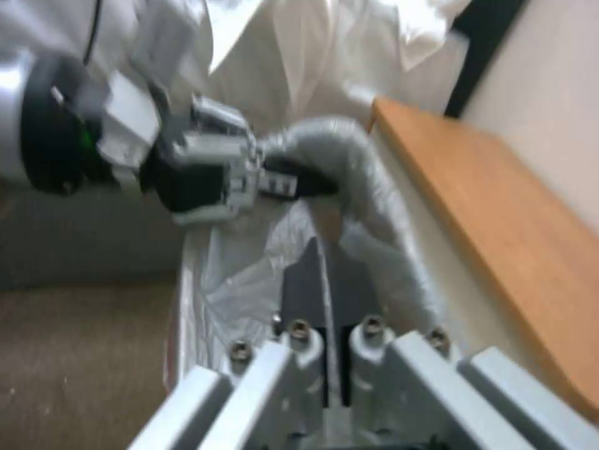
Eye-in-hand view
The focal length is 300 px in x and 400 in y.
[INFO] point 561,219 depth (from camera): 441 mm
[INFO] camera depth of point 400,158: 416 mm
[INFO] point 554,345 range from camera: 252 mm
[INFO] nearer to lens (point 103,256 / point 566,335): point 566,335
